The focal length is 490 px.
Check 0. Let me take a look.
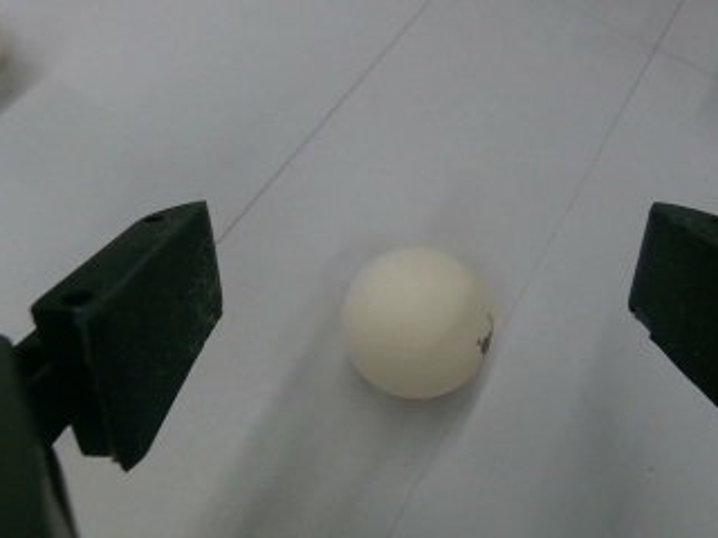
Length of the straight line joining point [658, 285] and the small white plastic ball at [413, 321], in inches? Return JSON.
{"result_in": 2.1}
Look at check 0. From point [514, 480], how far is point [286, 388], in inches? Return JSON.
{"result_in": 2.8}
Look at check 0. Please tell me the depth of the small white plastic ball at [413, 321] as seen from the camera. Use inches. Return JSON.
{"result_in": 4.5}
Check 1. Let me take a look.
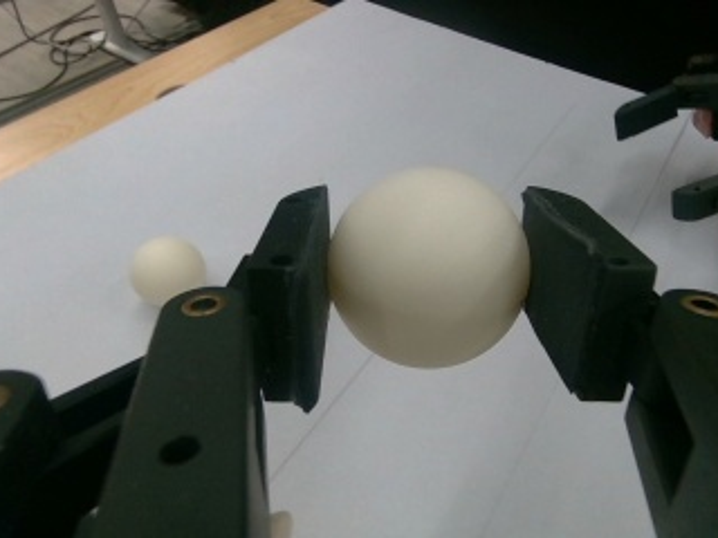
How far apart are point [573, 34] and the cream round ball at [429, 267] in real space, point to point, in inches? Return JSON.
{"result_in": 35.9}
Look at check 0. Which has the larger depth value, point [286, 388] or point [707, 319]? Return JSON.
{"result": "point [286, 388]"}
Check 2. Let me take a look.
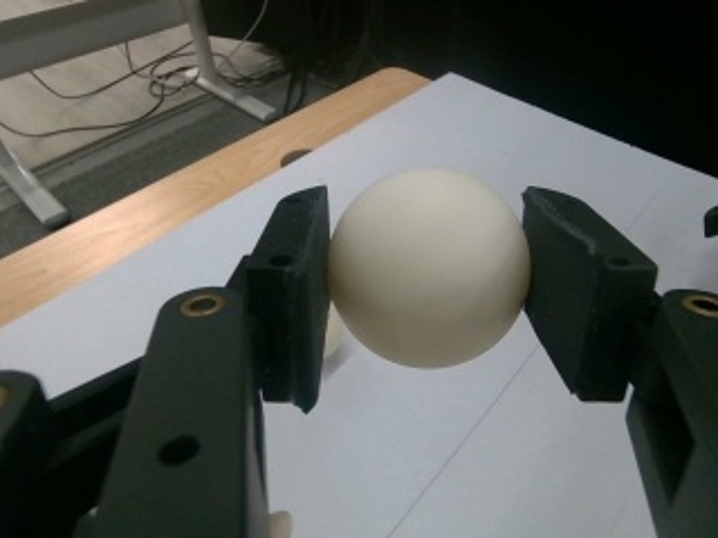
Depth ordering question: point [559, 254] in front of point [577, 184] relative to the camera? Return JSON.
{"result": true}
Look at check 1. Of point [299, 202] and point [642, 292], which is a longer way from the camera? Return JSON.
{"result": "point [299, 202]"}
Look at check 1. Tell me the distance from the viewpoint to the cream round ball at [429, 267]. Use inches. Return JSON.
{"result_in": 3.8}
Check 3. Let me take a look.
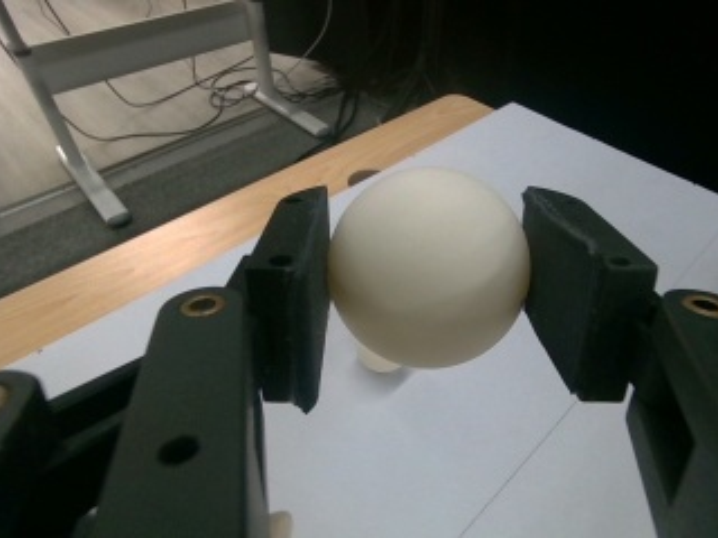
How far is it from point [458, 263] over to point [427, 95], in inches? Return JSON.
{"result_in": 64.6}
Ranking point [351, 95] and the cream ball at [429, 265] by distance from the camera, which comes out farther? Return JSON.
{"result": "point [351, 95]"}
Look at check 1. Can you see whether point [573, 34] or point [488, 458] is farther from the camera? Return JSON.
{"result": "point [573, 34]"}
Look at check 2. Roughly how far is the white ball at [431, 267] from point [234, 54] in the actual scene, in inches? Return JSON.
{"result_in": 95.9}
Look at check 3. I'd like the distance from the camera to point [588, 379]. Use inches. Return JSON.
{"result_in": 3.4}
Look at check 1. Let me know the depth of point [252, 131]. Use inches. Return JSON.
{"result_in": 16.1}
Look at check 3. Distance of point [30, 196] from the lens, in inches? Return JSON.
{"result_in": 65.4}
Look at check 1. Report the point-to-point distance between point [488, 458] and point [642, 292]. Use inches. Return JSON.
{"result_in": 7.1}
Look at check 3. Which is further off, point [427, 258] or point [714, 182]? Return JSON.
{"result": "point [714, 182]"}
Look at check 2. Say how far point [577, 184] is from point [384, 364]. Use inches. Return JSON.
{"result_in": 11.3}
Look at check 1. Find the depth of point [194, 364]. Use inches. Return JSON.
{"result_in": 2.6}
